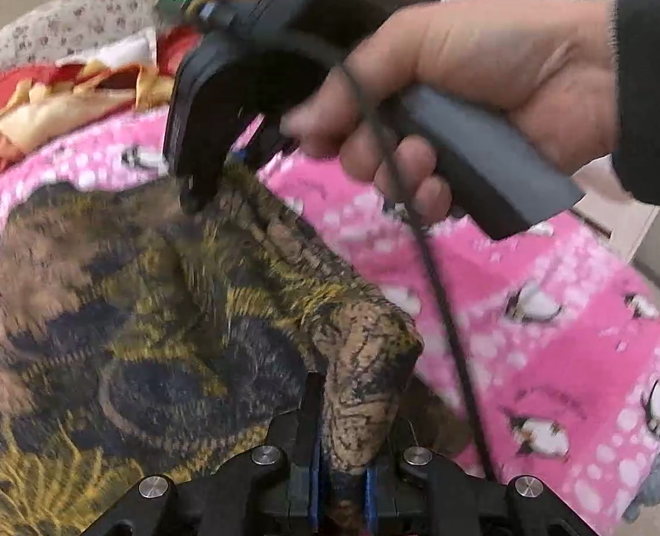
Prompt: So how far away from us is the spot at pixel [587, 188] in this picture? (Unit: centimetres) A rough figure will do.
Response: Roughly 43cm.

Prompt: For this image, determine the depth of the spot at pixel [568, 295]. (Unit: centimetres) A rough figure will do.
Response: Roughly 26cm.

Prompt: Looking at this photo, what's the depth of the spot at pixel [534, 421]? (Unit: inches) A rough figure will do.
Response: Roughly 7in.

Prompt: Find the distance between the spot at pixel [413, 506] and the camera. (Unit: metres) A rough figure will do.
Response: Roughly 0.06m.

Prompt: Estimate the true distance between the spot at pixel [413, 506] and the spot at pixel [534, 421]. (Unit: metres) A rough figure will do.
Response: Roughly 0.15m.

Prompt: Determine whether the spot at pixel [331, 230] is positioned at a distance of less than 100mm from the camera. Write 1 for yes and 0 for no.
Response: 0

